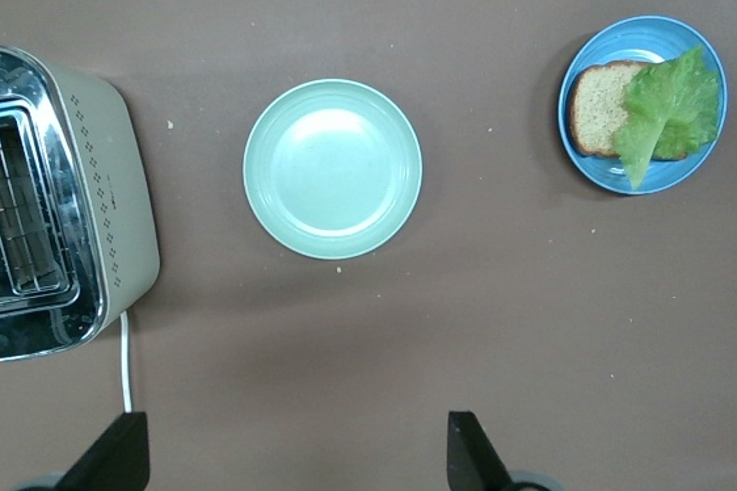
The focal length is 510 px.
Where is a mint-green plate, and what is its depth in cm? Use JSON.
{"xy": [333, 168], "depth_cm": 58.0}
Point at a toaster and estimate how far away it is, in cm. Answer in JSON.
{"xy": [117, 212], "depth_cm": 46.3}
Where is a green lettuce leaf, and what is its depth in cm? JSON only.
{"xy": [669, 108], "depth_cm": 55.1}
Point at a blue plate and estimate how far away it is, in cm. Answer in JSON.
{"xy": [641, 33], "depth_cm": 57.2}
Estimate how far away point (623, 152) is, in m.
0.549
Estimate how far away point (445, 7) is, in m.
0.566
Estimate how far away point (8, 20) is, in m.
0.543
